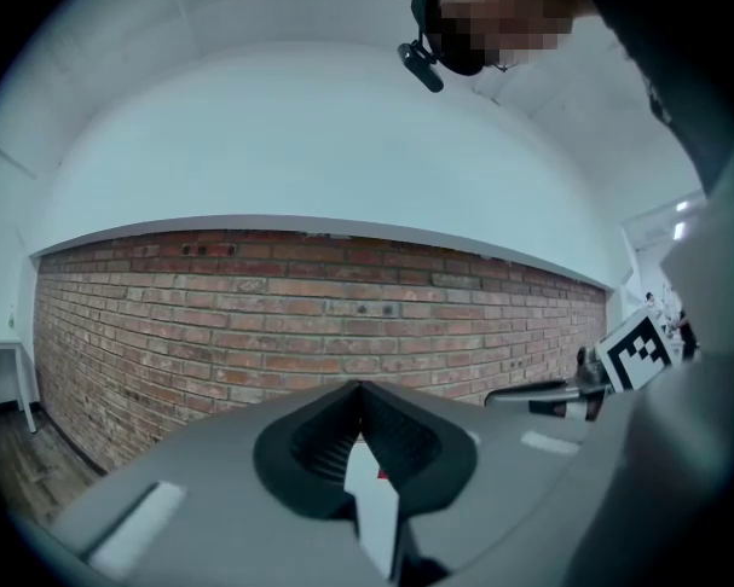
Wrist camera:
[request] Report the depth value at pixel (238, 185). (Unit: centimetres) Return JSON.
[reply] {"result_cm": 39.5}
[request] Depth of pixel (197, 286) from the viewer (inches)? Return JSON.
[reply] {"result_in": 18.2}
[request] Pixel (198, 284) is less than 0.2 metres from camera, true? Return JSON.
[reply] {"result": false}
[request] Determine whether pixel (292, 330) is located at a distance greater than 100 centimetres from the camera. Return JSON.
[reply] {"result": false}
